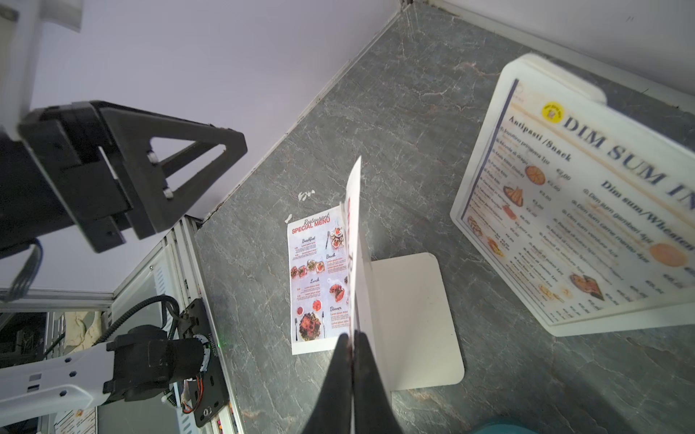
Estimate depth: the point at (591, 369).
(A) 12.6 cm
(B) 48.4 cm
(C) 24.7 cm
(C)
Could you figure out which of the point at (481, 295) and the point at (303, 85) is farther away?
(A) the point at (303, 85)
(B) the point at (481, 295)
(A)
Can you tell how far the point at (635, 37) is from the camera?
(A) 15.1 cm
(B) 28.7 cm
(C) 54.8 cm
(B)
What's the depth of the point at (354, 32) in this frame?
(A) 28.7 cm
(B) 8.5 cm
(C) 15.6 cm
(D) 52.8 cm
(D)
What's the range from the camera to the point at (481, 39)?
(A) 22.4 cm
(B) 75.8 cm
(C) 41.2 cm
(C)
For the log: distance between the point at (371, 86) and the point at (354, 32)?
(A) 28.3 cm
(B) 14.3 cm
(B)
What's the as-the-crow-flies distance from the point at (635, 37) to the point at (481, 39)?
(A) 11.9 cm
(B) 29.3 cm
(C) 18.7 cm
(C)
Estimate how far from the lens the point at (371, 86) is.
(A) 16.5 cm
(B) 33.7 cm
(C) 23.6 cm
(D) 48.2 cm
(D)
